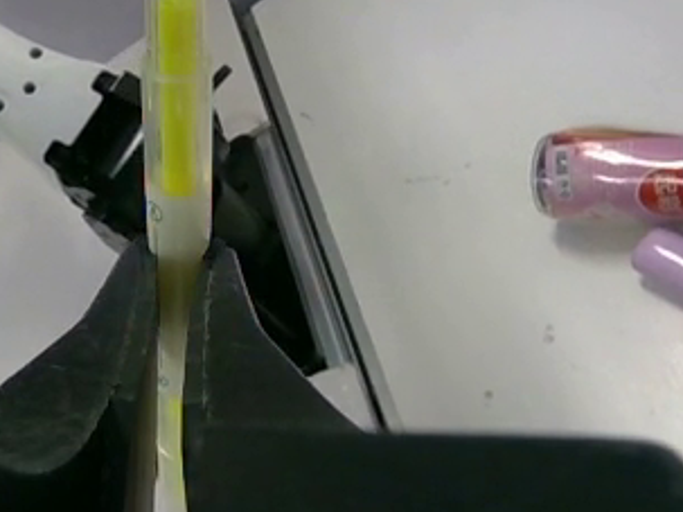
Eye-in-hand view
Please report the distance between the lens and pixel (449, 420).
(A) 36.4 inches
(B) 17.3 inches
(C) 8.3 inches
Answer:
B
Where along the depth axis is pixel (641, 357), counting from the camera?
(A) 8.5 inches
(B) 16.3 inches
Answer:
B
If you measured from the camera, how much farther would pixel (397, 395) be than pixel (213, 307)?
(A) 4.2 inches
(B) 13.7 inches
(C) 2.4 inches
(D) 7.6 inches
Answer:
B
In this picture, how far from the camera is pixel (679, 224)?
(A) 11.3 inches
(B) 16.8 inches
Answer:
B
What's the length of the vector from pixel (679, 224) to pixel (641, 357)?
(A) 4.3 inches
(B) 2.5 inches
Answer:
B
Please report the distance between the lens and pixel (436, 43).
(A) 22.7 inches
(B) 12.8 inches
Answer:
A
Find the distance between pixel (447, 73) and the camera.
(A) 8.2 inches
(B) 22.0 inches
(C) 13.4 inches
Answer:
B
